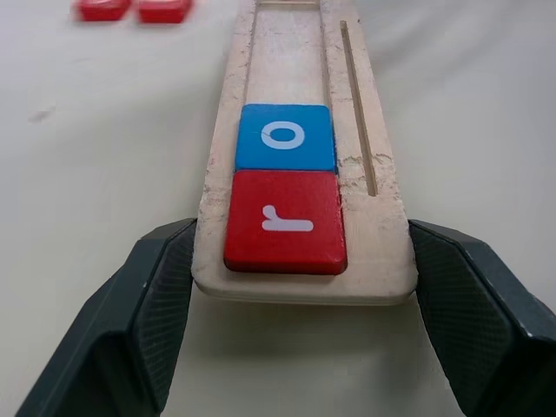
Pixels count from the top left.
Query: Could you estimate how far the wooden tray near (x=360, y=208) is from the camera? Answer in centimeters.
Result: about 9.6 centimeters
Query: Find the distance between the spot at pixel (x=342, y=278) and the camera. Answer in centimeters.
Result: about 8.4 centimeters
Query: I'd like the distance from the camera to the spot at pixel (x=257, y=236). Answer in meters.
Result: about 0.082 meters
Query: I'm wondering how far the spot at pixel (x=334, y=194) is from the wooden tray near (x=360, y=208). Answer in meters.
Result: about 0.008 meters
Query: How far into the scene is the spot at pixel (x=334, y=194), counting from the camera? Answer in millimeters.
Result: about 96 millimeters
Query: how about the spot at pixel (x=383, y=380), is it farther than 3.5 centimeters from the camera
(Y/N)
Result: Y
